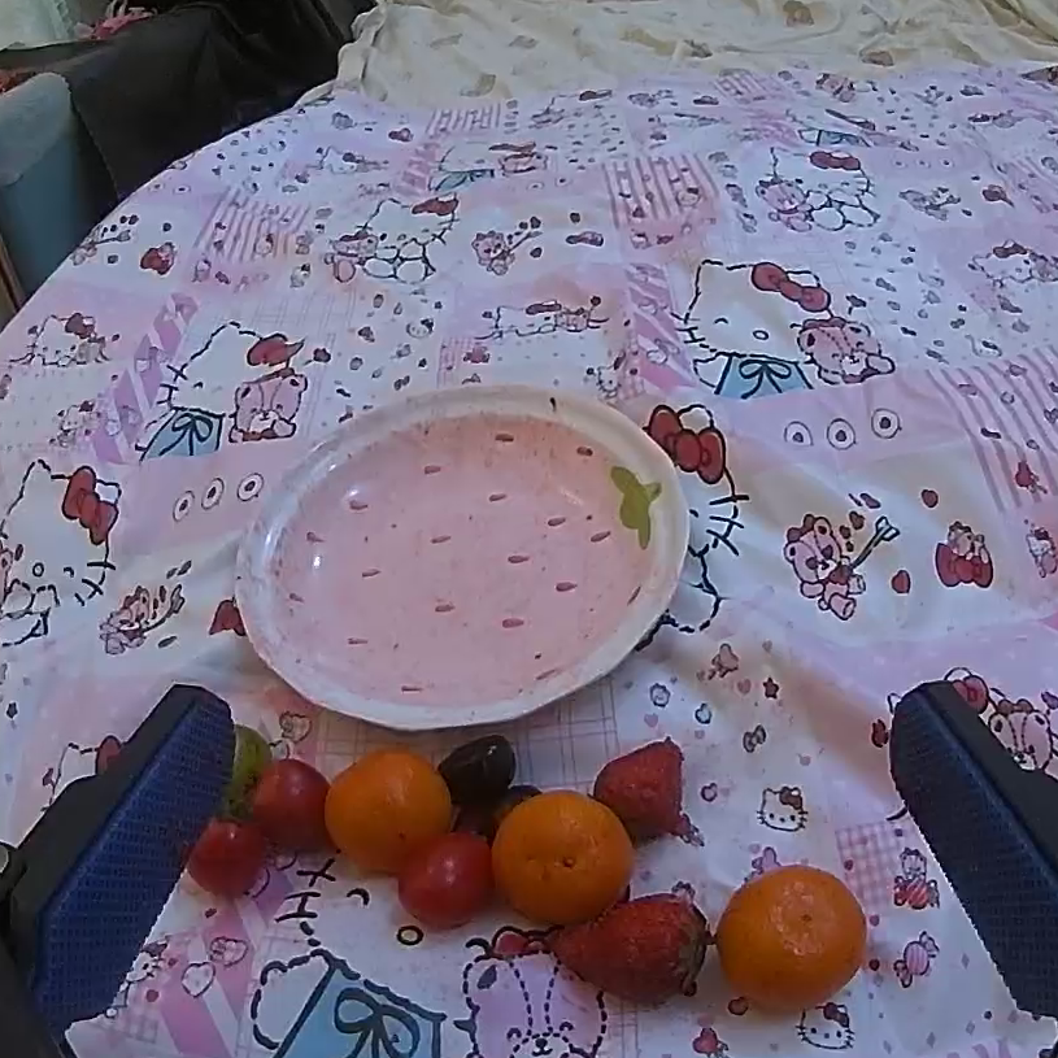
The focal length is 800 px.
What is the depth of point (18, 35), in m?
0.870
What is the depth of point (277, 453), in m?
0.399
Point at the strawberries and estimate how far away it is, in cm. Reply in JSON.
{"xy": [636, 945], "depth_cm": 19.5}
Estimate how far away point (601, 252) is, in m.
0.537
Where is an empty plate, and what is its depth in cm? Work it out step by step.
Location: (284, 547)
Endpoints: (238, 573), (686, 540)
Size in pixels = √((686 − 238)² + (573 − 540)²) = 449 px
True size ≈ 19.5 cm
Distance from the camera = focal length × true size ÷ size in pixels = 800 × 19.5 ÷ 449 = 34.7 cm
